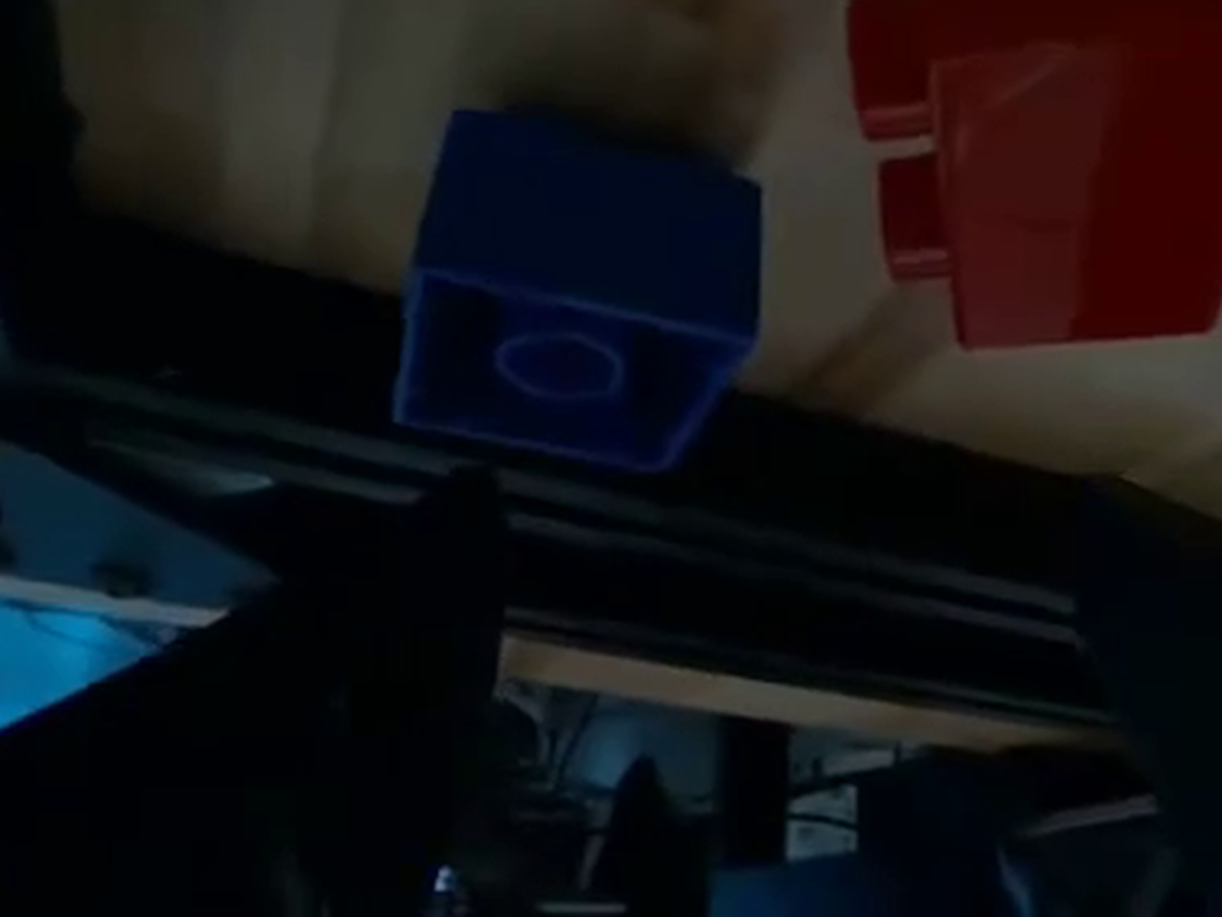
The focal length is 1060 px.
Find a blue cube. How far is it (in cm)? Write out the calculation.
Location: (576, 281)
Edge pixels: (413, 259), (758, 326)
Size in pixels = sqrt((758 - 413)**2 + (326 - 259)**2) = 351 px
True size ~ 3.1 cm
Depth = focal length * true size / size in pixels = 1060 * 3.1 / 351 = 9.4 cm
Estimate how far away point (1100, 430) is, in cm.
15.5
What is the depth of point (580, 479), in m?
0.137
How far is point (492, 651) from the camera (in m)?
0.095
